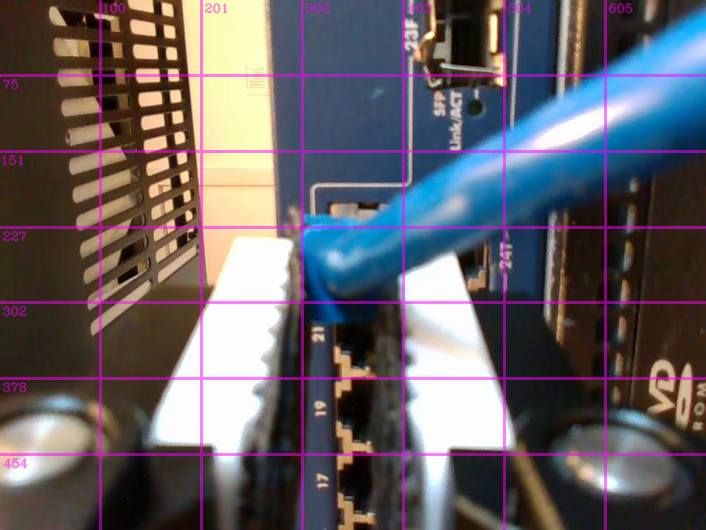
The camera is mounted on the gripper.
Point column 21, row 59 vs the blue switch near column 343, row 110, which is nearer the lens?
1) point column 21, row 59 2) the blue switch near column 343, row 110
2)
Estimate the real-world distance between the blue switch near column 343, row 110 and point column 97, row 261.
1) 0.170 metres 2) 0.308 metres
2)
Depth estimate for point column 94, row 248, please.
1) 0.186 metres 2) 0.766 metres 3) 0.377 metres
3)
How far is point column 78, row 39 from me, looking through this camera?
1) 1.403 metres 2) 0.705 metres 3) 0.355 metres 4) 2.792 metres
3)
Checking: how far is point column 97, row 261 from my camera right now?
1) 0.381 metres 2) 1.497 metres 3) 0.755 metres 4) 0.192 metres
1)
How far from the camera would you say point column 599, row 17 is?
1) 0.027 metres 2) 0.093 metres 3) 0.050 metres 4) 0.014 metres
2)
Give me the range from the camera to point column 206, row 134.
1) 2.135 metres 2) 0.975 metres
1)
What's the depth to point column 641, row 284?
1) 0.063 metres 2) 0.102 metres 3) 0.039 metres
2)
